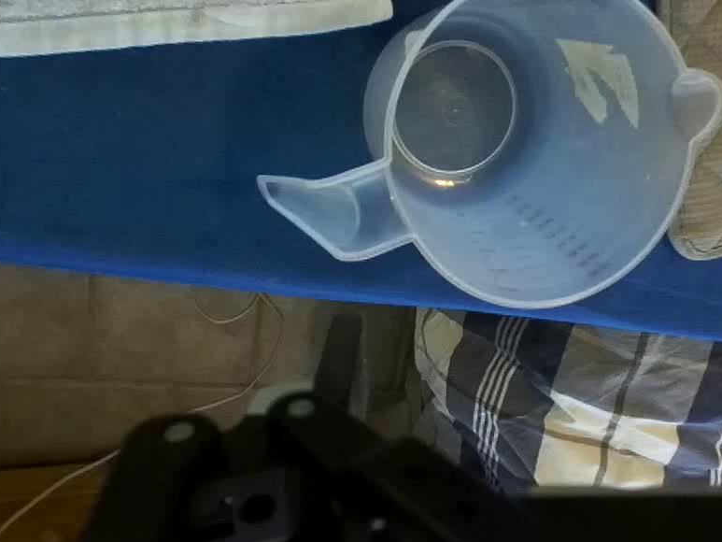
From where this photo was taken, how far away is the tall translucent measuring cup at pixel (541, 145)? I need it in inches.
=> ~14.8 in
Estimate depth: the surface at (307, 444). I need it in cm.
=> ~10.8 cm
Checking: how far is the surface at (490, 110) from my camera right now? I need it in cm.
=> ~37.8 cm
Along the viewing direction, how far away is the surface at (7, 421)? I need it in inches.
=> ~57.4 in
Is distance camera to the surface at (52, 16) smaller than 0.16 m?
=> No
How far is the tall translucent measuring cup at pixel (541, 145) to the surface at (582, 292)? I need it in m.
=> ~0.111 m
